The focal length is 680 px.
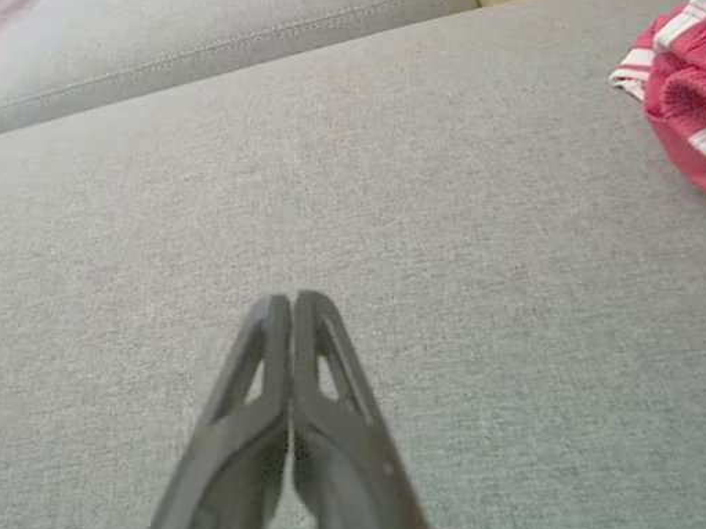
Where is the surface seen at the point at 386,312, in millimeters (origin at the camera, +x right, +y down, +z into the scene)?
(12, 18, 253)

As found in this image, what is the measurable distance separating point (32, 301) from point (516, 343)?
0.212 m

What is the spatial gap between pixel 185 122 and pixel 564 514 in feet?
1.034

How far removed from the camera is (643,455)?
0.659 feet

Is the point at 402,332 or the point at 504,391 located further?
the point at 402,332

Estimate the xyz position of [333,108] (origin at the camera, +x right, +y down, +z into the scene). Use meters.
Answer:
(-0.011, -0.086, 0.375)

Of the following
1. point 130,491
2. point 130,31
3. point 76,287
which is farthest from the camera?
point 130,31

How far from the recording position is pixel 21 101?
2.167 feet

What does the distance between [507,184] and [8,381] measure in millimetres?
223

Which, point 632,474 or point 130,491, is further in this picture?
point 130,491

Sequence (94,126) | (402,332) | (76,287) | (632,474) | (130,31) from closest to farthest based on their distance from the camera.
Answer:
(632,474), (402,332), (76,287), (94,126), (130,31)

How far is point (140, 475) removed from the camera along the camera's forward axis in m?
0.224

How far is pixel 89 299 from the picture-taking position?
292 mm

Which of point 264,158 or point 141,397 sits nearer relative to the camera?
point 141,397

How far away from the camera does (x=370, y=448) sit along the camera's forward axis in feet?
0.244

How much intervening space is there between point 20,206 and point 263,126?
14.6 centimetres

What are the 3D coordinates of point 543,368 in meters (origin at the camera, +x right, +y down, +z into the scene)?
(0.061, 0.033, 0.226)

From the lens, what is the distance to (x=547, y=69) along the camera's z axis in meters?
0.362

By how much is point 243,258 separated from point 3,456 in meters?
0.121

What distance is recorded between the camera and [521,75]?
362mm

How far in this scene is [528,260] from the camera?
0.849 feet

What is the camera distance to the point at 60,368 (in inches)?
10.49

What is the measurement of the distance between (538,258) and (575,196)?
0.126 feet
